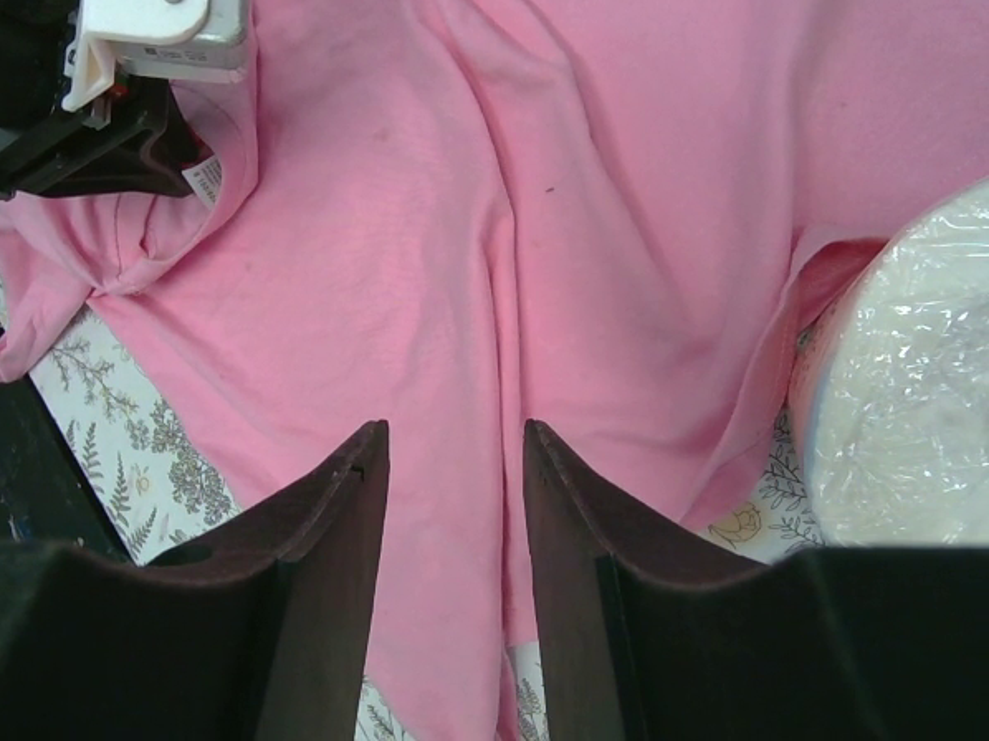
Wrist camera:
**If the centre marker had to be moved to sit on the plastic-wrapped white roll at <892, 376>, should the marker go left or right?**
Right.

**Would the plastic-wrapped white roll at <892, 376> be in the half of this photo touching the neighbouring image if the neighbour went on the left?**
No.

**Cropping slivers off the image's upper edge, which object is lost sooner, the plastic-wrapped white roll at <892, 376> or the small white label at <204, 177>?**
The small white label.

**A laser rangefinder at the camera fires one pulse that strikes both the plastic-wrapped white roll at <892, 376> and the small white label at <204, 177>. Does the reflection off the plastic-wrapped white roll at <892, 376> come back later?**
No.

